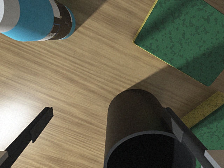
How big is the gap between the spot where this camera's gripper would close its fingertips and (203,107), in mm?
153

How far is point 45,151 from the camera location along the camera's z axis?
0.821 feet

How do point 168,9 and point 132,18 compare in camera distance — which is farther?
point 132,18

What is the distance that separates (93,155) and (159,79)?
0.175 m

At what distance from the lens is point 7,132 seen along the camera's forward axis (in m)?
0.239

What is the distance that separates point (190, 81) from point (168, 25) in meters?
0.093

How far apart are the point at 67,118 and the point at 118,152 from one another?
9.7cm

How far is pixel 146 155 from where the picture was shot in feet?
0.634

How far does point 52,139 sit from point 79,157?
5.8 cm

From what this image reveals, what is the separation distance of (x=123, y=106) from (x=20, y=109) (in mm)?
168

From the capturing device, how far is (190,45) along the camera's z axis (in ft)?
0.548

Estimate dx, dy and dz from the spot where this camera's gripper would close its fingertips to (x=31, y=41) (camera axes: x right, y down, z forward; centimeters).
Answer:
(-10.5, -8.4, 5.1)

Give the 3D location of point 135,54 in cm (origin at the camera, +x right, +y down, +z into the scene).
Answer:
(3.2, -4.1, 19.6)

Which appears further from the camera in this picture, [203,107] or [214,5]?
[203,107]

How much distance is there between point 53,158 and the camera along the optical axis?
0.839ft

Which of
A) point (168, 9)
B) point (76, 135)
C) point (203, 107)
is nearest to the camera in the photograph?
point (168, 9)

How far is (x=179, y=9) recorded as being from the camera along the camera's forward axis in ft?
0.509

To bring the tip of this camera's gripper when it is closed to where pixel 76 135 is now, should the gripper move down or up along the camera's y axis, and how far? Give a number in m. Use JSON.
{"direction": "down", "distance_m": 0.060}

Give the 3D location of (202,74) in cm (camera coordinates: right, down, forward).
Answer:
(11.3, -1.2, 17.8)

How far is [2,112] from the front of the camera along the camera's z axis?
227 mm

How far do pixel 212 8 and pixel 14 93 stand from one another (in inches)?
11.10

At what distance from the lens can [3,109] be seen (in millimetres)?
225

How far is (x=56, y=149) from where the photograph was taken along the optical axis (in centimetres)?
24.9

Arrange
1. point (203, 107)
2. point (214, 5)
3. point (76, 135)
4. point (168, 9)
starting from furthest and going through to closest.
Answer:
point (76, 135) → point (203, 107) → point (214, 5) → point (168, 9)

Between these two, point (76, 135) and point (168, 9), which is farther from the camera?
point (76, 135)

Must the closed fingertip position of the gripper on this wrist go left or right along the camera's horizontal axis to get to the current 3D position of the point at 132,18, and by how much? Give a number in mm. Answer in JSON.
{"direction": "right", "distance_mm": 29}

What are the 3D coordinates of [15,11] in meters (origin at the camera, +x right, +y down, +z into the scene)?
(-0.055, -0.041, 0.081)
